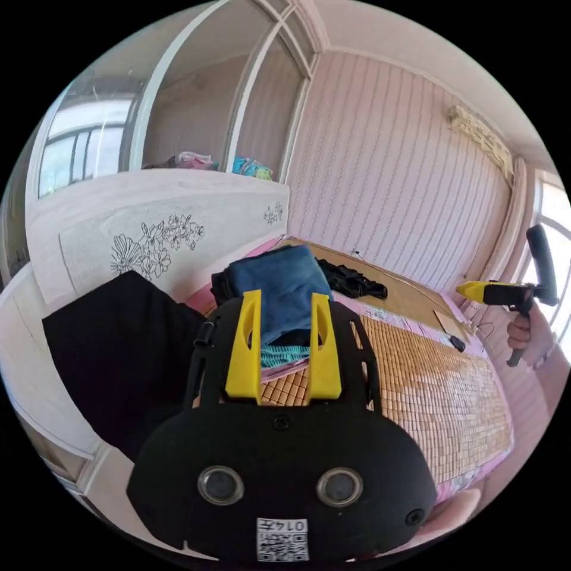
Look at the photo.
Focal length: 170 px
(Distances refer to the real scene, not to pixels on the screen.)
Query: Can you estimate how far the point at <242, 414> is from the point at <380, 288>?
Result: roughly 145.7 centimeters
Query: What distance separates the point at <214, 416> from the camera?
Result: It's about 4.5 centimeters away.
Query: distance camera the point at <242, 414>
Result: The depth is 4.7 centimeters.
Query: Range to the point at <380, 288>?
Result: About 127.9 centimeters from the camera.
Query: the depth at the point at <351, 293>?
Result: Approximately 115.6 centimeters.
